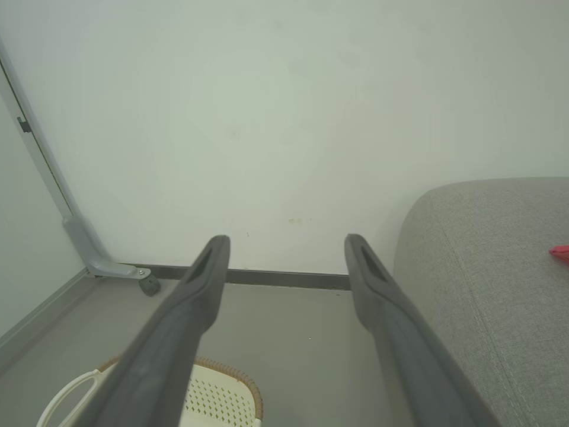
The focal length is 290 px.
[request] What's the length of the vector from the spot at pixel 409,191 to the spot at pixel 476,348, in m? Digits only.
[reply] 0.41
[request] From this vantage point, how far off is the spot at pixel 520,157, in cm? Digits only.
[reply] 51
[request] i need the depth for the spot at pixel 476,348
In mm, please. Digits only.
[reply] 235
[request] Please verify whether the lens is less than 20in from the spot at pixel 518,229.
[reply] yes
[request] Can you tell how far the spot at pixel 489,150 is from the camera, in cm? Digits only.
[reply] 52
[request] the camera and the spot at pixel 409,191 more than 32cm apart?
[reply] yes
